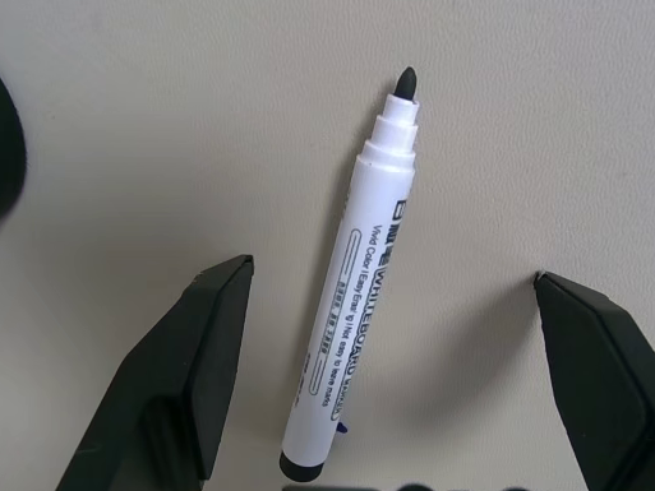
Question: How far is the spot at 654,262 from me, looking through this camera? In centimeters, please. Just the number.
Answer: 12.1

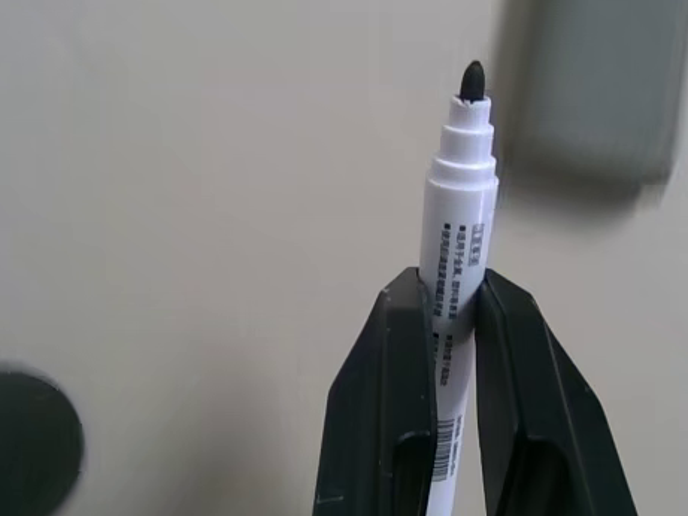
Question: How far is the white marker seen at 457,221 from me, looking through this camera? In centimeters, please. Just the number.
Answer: 10.9

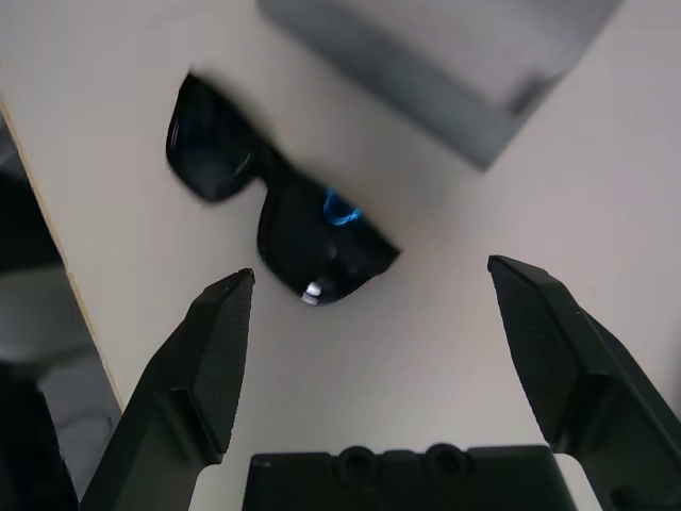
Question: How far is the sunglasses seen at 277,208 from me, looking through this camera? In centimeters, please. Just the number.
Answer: 20.6

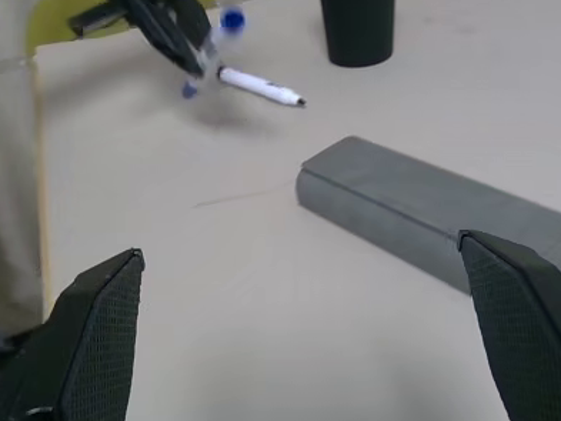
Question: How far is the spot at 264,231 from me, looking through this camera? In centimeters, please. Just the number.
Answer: 34.3

